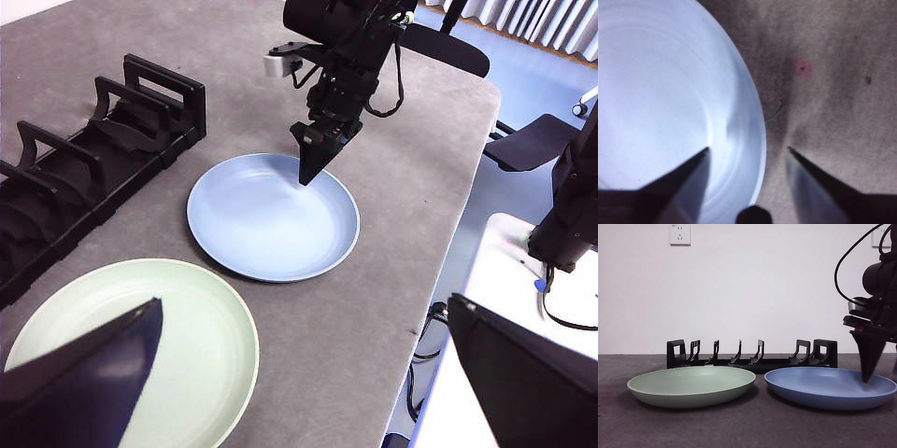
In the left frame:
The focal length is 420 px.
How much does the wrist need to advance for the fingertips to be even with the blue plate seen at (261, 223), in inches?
The gripper's remaining advance to be level with the blue plate seen at (261, 223) is 14.2 in.
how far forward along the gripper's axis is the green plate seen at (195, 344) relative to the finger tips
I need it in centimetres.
The fingertips would come level with the green plate seen at (195, 344) after a forward move of 21.5 cm.
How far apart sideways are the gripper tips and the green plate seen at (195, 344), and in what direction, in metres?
Laterally, the green plate seen at (195, 344) lies away from the gripper tips by 0.102 m left.
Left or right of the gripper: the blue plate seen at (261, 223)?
To grasp the blue plate seen at (261, 223), the jaws have to slide left.
